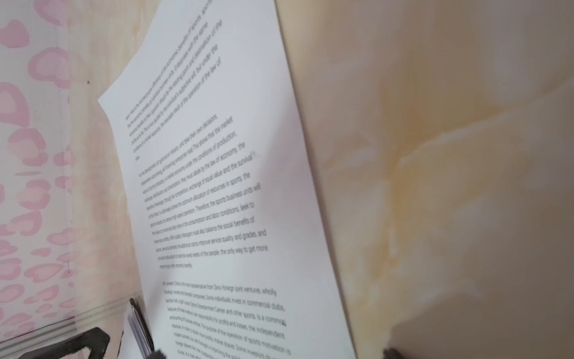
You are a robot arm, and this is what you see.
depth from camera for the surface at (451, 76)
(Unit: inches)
3.0

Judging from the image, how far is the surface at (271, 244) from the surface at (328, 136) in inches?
2.1

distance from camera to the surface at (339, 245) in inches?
4.1

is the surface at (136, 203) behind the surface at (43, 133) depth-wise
no

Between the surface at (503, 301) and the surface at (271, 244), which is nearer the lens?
surface at (503, 301)

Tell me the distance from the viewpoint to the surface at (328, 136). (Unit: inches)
4.0

